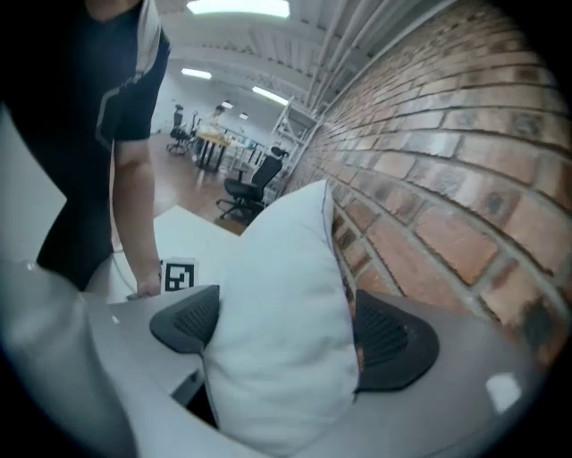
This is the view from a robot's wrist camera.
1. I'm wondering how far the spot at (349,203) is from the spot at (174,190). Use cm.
251 centimeters
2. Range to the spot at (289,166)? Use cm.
227 centimeters
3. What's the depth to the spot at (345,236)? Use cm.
29 centimeters
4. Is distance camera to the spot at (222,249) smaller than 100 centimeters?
yes
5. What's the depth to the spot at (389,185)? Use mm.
218 millimeters
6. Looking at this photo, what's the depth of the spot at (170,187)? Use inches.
70 inches
